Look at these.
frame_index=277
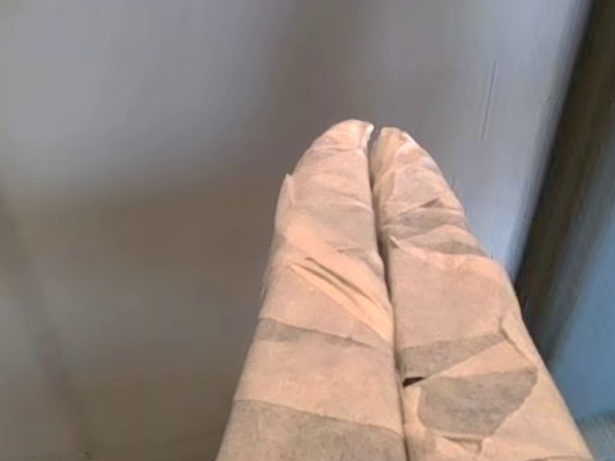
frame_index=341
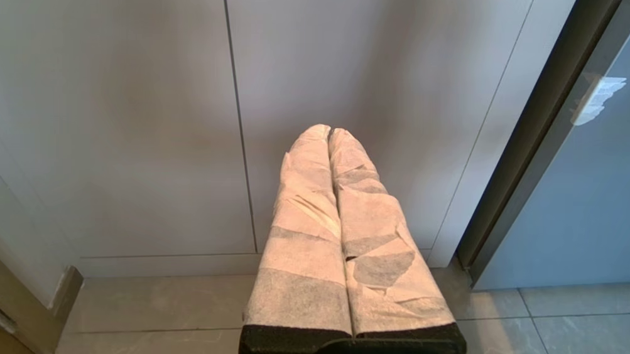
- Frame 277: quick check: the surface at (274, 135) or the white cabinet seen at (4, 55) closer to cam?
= white cabinet seen at (4, 55)
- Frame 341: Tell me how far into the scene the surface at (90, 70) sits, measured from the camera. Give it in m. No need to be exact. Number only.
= 0.66
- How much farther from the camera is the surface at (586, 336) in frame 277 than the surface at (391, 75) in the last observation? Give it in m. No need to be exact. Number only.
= 0.26
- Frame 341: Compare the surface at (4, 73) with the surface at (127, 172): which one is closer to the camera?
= surface at (4, 73)
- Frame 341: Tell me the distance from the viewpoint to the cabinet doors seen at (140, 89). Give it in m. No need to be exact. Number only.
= 0.70
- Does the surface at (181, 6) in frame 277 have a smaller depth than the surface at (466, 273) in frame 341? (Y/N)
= Y.
